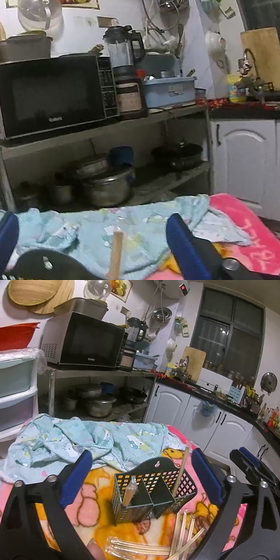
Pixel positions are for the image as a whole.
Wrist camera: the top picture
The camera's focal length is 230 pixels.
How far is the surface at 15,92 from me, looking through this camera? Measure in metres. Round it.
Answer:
I'd say 0.66 m.
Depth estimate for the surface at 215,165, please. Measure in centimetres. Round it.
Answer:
142 cm, roughly.
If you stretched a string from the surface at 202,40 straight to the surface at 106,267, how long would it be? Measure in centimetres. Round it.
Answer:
About 162 cm, straight-line.
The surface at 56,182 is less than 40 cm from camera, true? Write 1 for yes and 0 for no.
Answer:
0
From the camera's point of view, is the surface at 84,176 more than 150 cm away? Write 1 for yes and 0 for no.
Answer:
0
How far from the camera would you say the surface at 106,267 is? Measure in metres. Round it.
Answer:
Depth: 0.37 m.
